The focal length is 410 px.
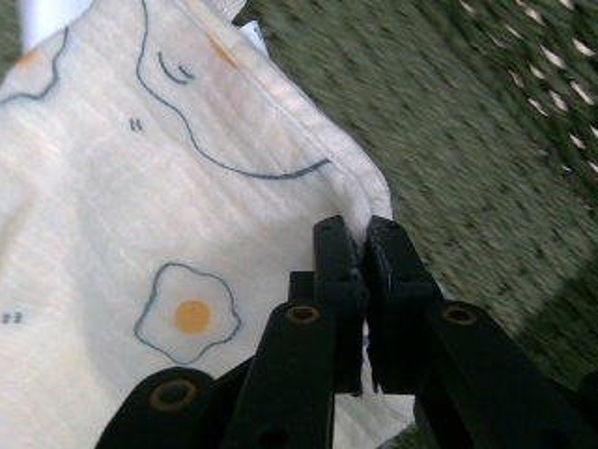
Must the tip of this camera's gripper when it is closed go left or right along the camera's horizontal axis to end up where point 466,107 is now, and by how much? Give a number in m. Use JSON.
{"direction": "right", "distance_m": 0.043}

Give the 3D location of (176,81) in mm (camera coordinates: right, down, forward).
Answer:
(-32, -38, 109)

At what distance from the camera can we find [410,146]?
5.57 inches

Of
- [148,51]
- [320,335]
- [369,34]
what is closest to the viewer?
[320,335]

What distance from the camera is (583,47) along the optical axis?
3.85 inches

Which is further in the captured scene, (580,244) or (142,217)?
(580,244)

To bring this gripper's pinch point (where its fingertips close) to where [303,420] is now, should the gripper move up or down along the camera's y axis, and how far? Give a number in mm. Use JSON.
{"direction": "down", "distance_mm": 17}

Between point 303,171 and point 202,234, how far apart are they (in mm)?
33

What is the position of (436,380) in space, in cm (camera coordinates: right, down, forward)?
(2.3, 2.6, 6.7)

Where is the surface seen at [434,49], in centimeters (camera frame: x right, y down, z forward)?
(4.7, -6.0, 13.7)

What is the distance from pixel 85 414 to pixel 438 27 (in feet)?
0.53

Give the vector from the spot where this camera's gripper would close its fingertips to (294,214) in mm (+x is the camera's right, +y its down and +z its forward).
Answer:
(-17, -10, 4)

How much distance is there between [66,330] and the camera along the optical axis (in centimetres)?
11.2

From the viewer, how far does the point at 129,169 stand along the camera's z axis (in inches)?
4.36

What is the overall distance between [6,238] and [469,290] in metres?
0.14

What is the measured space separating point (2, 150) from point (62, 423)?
2.90 inches

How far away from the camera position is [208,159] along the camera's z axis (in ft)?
0.37

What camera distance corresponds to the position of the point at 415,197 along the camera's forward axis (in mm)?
141

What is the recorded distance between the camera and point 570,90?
0.11 metres

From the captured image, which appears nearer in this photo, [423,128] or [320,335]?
[320,335]

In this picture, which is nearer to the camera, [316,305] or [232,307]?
[316,305]

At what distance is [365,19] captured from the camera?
0.444ft

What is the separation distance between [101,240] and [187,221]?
0.02 meters

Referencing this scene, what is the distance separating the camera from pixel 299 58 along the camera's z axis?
5.35 inches

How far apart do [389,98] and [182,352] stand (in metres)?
0.11

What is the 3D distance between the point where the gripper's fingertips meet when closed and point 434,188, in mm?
48

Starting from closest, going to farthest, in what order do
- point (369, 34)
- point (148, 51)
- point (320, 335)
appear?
point (320, 335)
point (148, 51)
point (369, 34)
